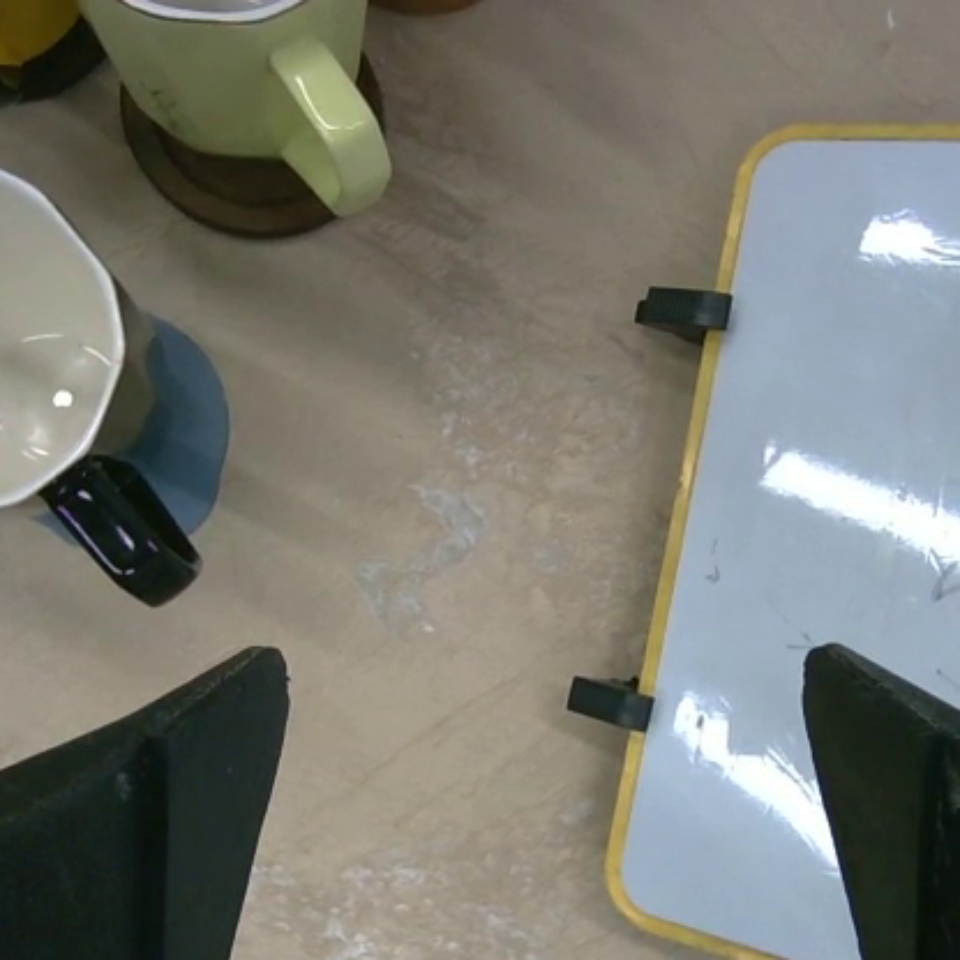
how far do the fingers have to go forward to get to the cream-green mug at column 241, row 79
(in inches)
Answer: about 6.6 in
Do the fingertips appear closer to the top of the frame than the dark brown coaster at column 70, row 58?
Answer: no
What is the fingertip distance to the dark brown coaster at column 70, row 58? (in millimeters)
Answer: about 296 mm
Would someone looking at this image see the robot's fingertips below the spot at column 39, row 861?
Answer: no
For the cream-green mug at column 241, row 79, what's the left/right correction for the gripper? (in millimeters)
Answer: left by 80 mm
